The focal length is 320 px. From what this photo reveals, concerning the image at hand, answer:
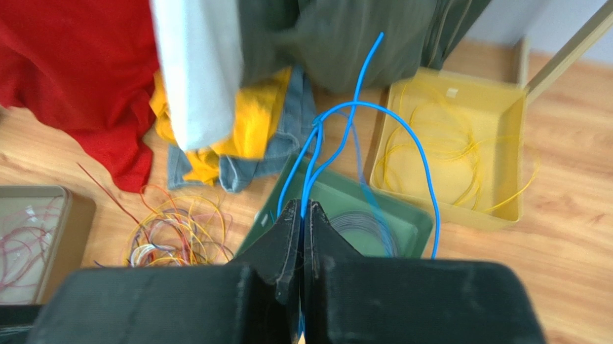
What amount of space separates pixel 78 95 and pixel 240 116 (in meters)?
0.209

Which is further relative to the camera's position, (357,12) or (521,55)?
(521,55)

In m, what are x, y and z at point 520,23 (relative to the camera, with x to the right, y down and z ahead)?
(0.346, -0.240, 0.515)

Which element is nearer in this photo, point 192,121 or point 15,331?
point 192,121

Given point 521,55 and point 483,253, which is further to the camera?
point 521,55

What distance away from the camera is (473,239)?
42.8cm

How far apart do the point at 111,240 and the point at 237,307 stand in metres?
0.505

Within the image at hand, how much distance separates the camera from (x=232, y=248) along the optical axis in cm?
43.8

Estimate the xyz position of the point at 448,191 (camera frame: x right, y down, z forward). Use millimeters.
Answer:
(202, 28, 455)

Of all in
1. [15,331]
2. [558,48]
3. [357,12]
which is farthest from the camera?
[558,48]

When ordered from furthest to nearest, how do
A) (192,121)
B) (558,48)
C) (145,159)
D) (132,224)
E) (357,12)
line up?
(558,48) → (145,159) → (132,224) → (192,121) → (357,12)

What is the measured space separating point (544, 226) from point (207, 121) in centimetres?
45.2

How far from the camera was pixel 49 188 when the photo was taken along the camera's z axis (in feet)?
1.407

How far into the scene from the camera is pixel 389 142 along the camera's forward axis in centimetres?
48.4

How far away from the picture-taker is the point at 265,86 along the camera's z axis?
40.4 cm

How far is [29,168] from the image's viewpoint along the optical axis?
501mm

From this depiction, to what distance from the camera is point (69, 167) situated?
1.634 feet

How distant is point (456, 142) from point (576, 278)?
22.7 centimetres

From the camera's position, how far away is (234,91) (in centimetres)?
28.0

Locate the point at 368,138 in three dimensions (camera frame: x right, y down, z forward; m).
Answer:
(0.095, -0.052, 0.493)

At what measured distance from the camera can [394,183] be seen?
0.462m

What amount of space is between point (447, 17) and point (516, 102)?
0.188m

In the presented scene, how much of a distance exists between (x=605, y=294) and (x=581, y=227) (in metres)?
0.083
